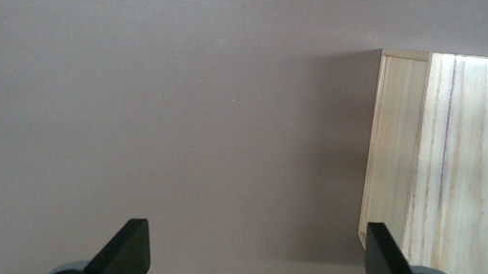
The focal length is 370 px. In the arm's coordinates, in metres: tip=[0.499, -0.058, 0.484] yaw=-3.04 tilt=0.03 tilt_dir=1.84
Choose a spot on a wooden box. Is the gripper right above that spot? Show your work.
Wooden box: at (474, 178)
Spot straight below the gripper: (274, 105)
Error right in the image ≈ 0.247 m
Error up in the image ≈ -0.068 m
Image right, in the arm's axes = (cos(yaw), sin(yaw)) = (cos(-3.04), sin(-3.04)) = (-0.995, -0.101)
Image up, in the arm's axes = (-sin(yaw), cos(yaw)) = (0.101, -0.995)
Move = error right · image right + error up · image up = 0.247 · (-0.995, -0.101) + (-0.068) · (0.101, -0.995) = (-0.253, 0.043) m
Target = tip + move = (0.499, -0.058) + (-0.253, 0.043) = (0.246, -0.015) m
Distance to move = √((-0.253)² + 0.043²) = 0.257 m
Lined up (within 0.02 m)? 0.257 ≥ 0.02, so no
